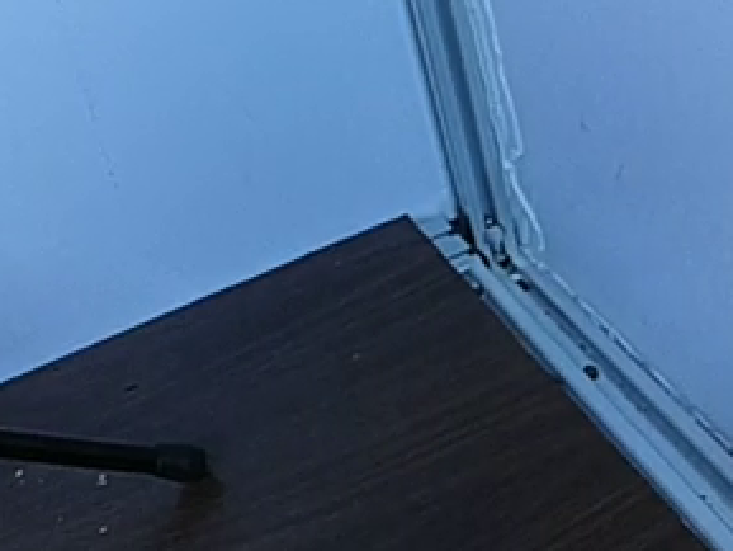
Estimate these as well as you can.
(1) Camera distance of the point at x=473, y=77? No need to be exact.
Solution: about 50 cm
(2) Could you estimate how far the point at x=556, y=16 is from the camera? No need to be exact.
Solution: about 38 cm
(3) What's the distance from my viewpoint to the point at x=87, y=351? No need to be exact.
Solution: about 52 cm
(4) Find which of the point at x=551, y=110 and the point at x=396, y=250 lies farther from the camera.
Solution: the point at x=396, y=250
